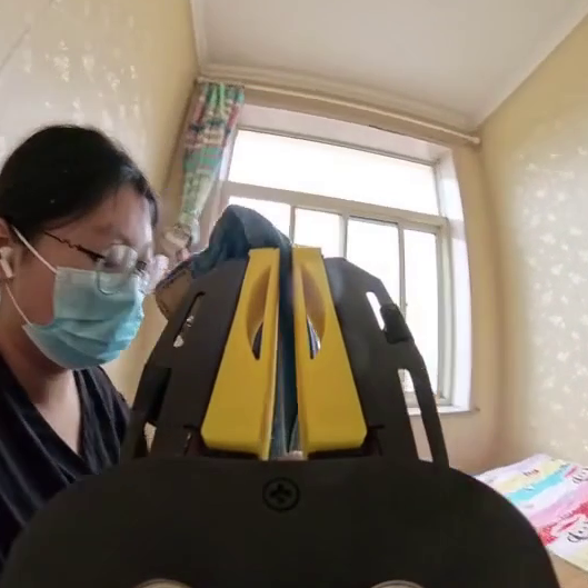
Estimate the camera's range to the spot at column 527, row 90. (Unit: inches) 65.8 inches
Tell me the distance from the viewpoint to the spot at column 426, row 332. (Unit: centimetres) 224.4 centimetres
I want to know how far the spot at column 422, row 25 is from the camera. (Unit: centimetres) 150.0 centimetres
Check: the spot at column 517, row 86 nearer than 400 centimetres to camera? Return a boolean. true
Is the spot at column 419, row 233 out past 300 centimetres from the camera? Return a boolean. false
